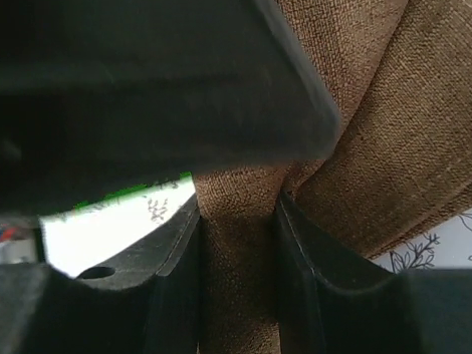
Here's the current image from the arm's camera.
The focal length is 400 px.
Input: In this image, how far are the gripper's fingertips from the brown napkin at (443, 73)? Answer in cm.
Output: 8.0 centimetres
